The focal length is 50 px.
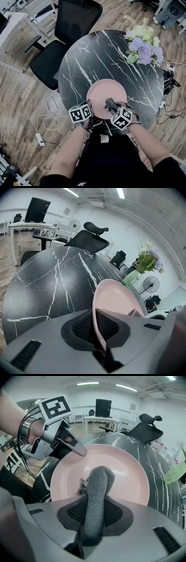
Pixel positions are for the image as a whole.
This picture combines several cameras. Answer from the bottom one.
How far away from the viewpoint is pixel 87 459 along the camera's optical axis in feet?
0.634

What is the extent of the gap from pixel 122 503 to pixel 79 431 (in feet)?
10.862

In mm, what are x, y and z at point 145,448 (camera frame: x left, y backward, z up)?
(-360, -271, 141)

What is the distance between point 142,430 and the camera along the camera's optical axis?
0.437 meters

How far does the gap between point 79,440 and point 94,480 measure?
0.276 metres

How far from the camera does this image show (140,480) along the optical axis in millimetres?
122

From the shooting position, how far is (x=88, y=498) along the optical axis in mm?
88

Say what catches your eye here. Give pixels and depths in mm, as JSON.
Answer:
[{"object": "plate", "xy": [126, 470], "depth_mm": 160}, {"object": "cloth", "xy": [96, 494], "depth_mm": 87}]

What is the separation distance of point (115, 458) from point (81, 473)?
0.434 ft

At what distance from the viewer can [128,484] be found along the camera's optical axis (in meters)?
0.134

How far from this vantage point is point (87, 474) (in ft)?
0.533

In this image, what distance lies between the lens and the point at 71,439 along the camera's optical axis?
127 mm

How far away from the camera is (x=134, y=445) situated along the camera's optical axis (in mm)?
279

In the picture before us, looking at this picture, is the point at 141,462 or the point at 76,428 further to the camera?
the point at 76,428

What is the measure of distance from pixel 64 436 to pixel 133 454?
0.290 metres

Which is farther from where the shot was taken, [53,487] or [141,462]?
[141,462]

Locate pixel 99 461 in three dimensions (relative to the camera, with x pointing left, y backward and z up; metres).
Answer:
(-0.022, -0.189, 0.025)

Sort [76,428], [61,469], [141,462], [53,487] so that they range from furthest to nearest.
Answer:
[76,428] > [141,462] > [61,469] > [53,487]
